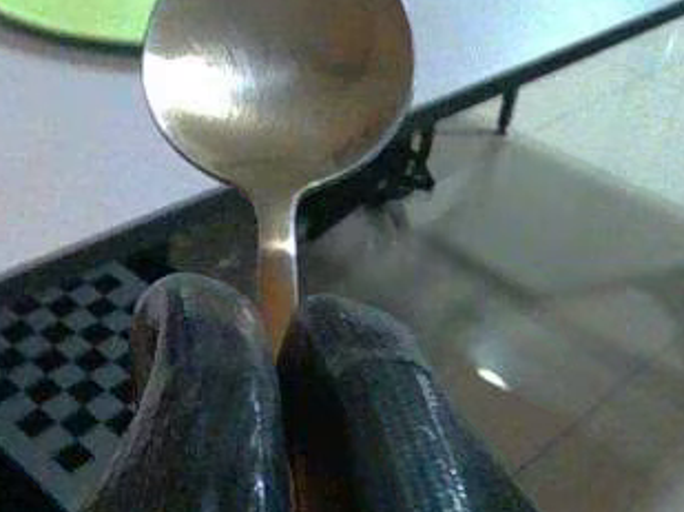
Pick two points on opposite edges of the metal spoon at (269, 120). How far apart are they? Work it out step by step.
Real size ≈ 3.9 cm
Edges: (190, 163), (412, 46)
Size in pixels = √((412 − 190)² + (163 − 46)²) = 251 px
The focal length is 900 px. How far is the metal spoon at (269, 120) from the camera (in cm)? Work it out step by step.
Depth = focal length × real size / size in pixels = 900 × 3.9 / 251 = 14.0 cm
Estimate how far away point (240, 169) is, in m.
0.133
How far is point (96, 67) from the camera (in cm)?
47.9
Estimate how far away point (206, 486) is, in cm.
6.4
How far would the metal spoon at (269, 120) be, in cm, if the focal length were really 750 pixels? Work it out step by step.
Depth = focal length × real size / size in pixels = 750 × 3.9 / 251 = 11.7 cm
